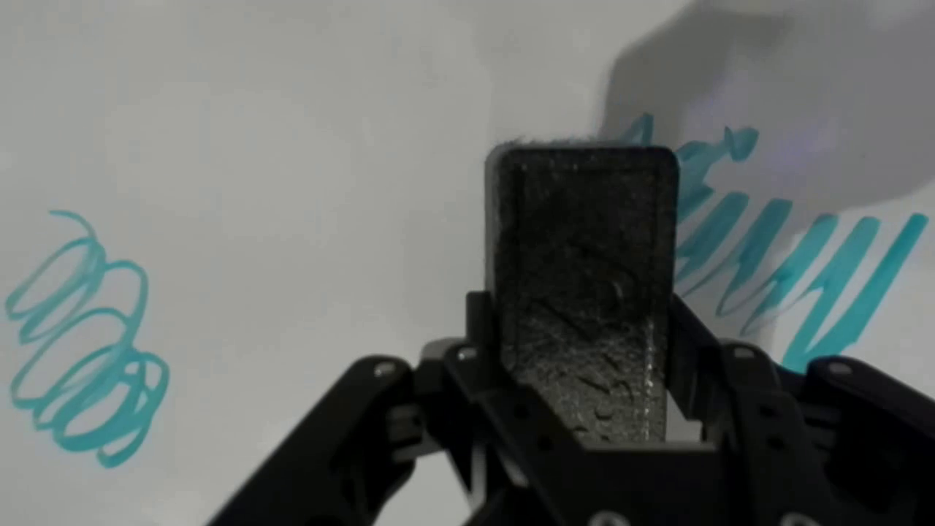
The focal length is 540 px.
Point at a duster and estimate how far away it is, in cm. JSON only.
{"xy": [581, 263], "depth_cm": 14.1}
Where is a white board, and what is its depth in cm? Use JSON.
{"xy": [329, 182], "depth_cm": 19.8}
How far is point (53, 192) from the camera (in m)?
0.200
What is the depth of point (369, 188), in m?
0.199
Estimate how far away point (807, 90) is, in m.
0.191
